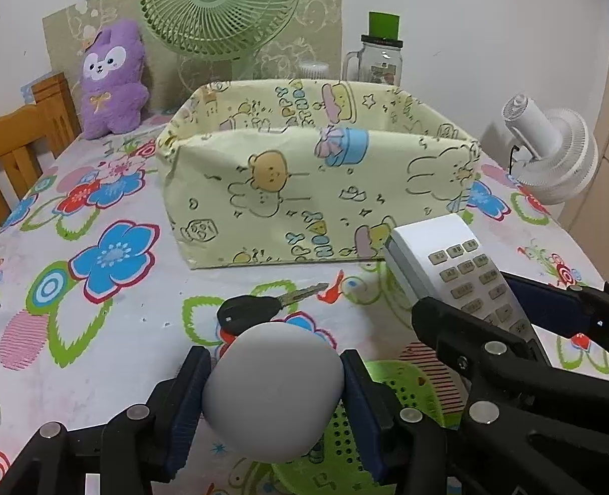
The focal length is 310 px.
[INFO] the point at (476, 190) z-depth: 32.6 cm
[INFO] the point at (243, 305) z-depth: 18.9 cm
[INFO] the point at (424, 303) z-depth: 11.1 cm
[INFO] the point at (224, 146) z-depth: 14.8 cm
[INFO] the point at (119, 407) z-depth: 13.3 cm
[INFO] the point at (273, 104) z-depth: 27.4 cm
